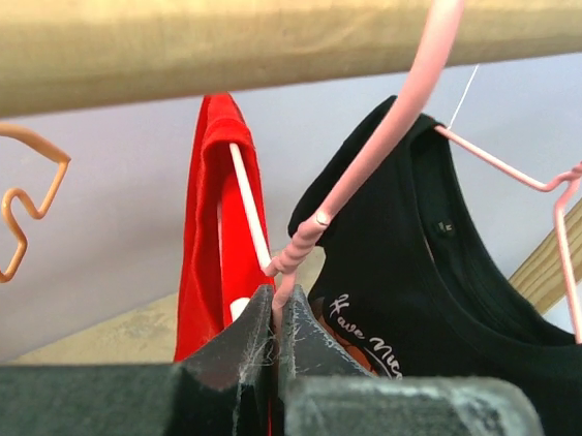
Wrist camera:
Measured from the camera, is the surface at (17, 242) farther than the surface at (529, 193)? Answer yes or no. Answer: no
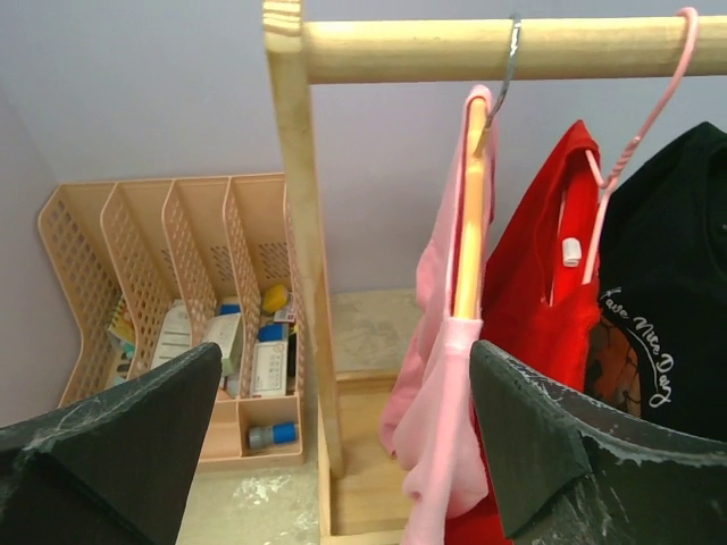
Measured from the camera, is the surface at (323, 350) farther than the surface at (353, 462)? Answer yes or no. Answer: no
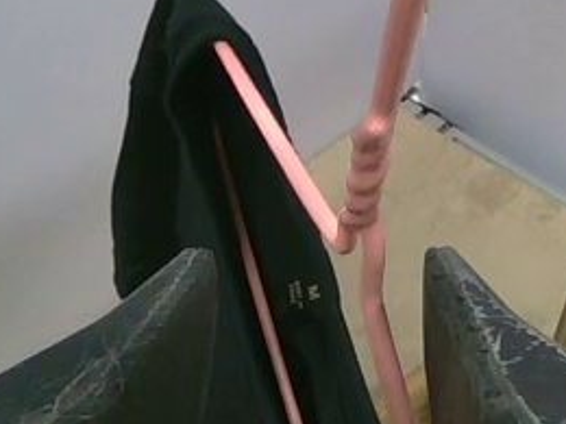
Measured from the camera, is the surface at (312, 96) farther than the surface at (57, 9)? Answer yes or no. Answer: yes
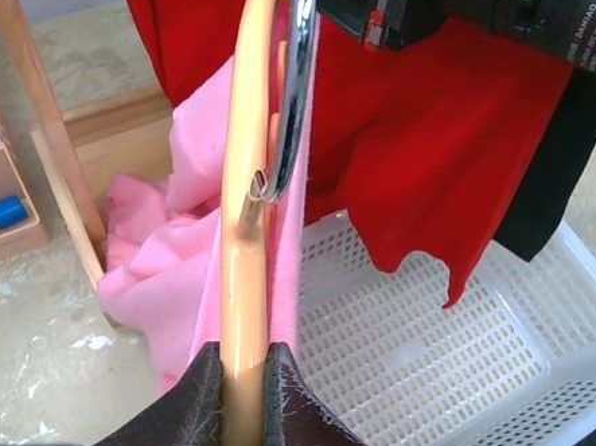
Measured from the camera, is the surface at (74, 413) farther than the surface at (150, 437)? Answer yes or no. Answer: yes
